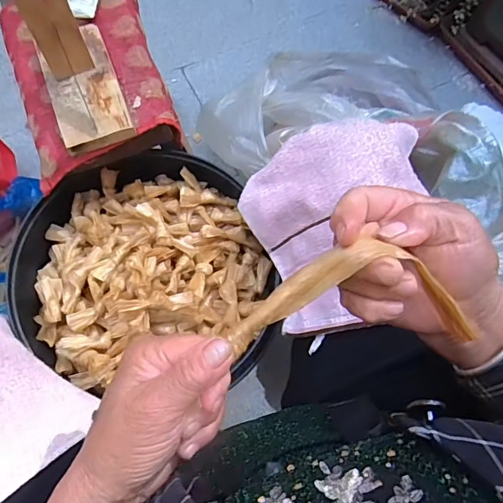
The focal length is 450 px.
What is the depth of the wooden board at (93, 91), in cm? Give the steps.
Edges: (80, 26), (122, 141)
Real span ≈ 13.3 cm
Apparent span = √((122 − 80)² + (141 − 26)²) = 122 px
Distance = focal length × real span / apparent span = 450 × 13.3 / 122 = 49.1 cm
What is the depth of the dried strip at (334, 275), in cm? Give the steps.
Edges: (226, 337), (469, 323)
Real span ≈ 13.2 cm
Apparent span = √((469 − 226)² + (337 − 323)²) = 243 px
Distance = focal length × real span / apparent span = 450 × 13.2 / 243 = 24.4 cm
